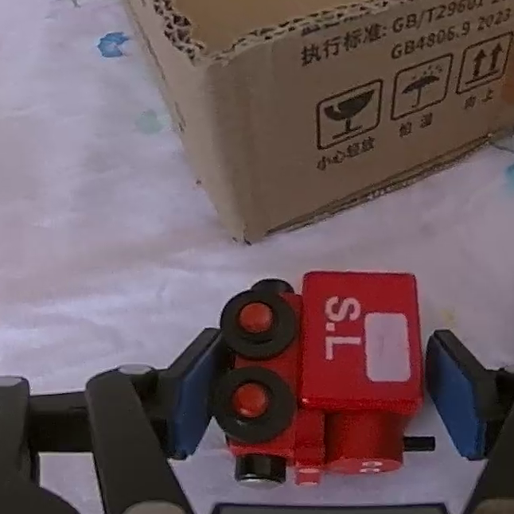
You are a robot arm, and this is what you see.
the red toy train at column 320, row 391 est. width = 5cm
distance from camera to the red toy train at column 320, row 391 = 13cm
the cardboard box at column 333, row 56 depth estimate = 14cm
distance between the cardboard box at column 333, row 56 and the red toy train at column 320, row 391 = 8cm
